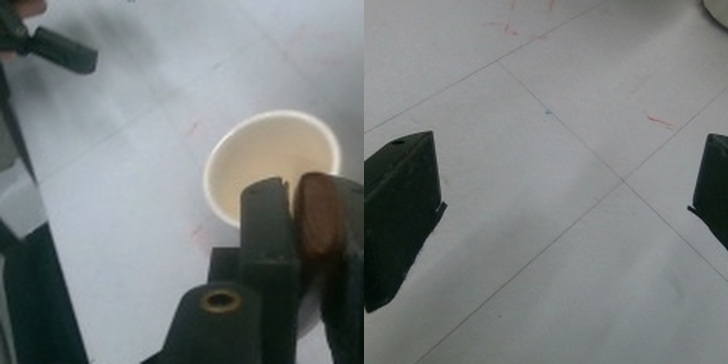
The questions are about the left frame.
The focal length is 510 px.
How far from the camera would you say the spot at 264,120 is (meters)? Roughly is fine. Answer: 0.24 meters
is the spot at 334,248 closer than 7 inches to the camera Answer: yes
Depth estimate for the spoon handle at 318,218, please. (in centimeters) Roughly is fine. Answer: 9 centimeters
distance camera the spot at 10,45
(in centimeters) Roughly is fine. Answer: 34 centimeters
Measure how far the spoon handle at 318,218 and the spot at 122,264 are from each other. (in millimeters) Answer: 240 millimeters
